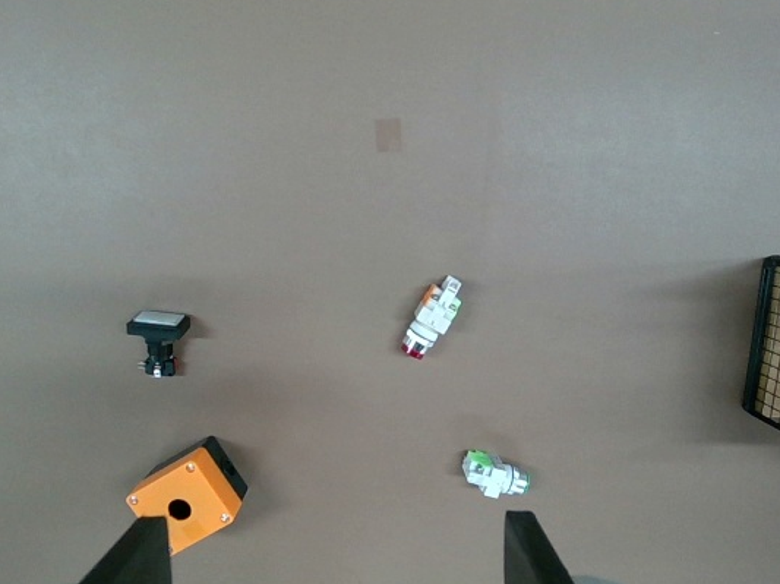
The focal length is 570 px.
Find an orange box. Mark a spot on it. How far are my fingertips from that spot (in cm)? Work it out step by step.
Where the fingertips would meet: pixel (340, 526), depth ≈ 16.4 cm
Orange box: pixel (198, 489), depth ≈ 51.9 cm
Ahead = object depth - fingertip depth = 51.9 - 16.4 = 35.5 cm
Right of the fingertips ≈ -15.3 cm
Down from the fingertips ≈ 10.1 cm
Distance = √(ahead² + right² + down²) = √(35.5² + (-15.3)² + 10.1²) = 40.0 cm
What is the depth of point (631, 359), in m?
0.56
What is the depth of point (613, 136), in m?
0.52
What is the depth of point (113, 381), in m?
0.57
